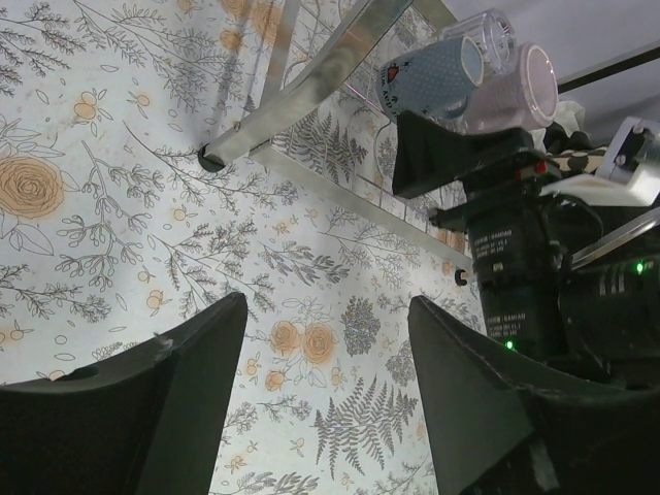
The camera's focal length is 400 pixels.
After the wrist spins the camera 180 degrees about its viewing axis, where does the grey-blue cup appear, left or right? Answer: Left
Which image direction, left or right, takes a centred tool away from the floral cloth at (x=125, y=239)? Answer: Right
